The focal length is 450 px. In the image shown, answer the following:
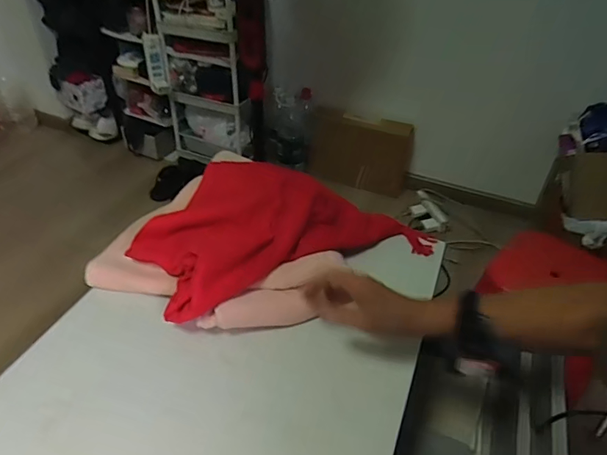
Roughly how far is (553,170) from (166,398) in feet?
4.06

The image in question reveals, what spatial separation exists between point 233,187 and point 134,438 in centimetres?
36.7

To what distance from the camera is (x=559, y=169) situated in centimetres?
130.1

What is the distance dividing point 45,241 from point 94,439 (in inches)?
41.21

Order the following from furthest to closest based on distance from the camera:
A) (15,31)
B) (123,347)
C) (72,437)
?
(15,31) > (123,347) > (72,437)

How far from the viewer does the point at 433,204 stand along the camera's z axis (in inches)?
59.65

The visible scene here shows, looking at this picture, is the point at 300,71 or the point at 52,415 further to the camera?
the point at 300,71

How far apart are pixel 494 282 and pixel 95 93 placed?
155.7cm

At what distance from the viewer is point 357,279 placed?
539 millimetres

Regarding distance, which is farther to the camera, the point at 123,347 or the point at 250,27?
the point at 250,27

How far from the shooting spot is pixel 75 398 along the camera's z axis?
581 mm

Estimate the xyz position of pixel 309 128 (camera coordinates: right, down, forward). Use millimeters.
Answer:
(22, -349, 1586)

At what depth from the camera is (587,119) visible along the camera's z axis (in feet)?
3.89

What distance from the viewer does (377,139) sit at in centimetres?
150.5

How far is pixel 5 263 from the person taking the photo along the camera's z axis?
1336 mm

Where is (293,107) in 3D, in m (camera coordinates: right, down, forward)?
(-0.034, -0.416, 1.566)

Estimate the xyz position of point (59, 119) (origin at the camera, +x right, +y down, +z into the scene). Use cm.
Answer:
(-99.9, -44.0, 184.9)

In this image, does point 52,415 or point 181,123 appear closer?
point 52,415

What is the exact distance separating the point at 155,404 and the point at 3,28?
1.65 meters

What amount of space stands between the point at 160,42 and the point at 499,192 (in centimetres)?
125.2

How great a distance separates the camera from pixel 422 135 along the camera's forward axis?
147.0 cm

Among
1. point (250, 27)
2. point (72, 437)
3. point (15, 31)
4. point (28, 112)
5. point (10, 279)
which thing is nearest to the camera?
point (72, 437)

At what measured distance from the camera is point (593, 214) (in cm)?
121.8
